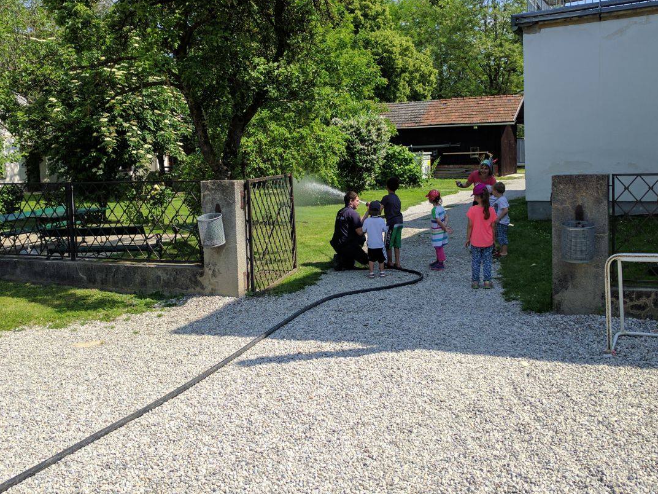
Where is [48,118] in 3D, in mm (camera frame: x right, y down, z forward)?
(-4856, -2218, 10596)

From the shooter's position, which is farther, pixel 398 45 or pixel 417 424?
pixel 398 45

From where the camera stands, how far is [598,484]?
3633 mm

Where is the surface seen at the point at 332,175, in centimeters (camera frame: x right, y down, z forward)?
(11, -226, 1991)

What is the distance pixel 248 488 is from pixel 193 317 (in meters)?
4.16

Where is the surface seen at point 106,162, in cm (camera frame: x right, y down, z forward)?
(-543, -206, 1507)

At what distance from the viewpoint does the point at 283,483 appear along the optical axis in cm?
370

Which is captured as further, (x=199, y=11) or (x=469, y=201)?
(x=469, y=201)

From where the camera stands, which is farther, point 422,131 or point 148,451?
point 422,131

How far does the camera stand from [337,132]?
48.6ft

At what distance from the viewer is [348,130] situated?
23.4 meters

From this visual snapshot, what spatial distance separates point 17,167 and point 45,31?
15.8 meters

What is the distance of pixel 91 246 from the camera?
31.5ft

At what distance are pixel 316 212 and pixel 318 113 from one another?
796cm

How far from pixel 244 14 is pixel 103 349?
5.67 m

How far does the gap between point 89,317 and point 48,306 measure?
953 mm

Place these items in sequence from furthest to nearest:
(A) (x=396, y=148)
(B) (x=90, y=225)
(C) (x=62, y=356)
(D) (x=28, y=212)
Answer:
(A) (x=396, y=148), (D) (x=28, y=212), (B) (x=90, y=225), (C) (x=62, y=356)

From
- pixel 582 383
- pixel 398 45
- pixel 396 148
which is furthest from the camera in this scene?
pixel 398 45

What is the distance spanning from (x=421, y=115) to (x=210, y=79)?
2772 cm

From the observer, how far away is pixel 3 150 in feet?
38.2

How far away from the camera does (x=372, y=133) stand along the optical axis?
23925 mm

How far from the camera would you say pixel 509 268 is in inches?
366

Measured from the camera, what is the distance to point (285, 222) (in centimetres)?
956
